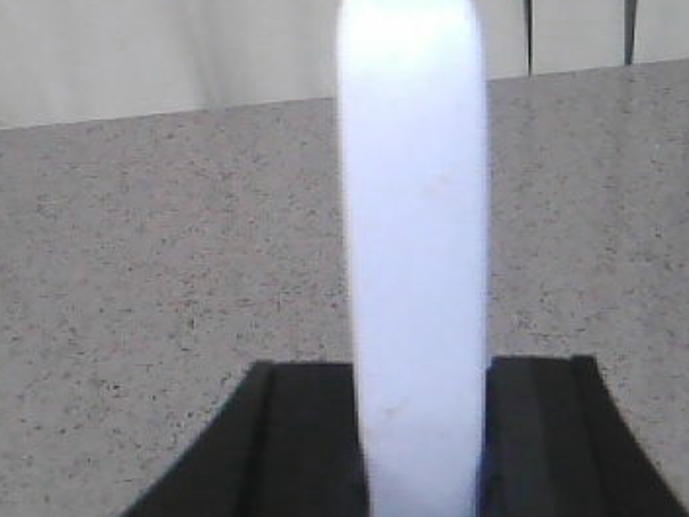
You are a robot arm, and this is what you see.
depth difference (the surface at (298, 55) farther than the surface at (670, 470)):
0.297 meters.
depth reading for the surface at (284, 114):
0.748 meters.
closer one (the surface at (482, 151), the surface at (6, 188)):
The surface at (482, 151).
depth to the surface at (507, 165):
0.662 meters.
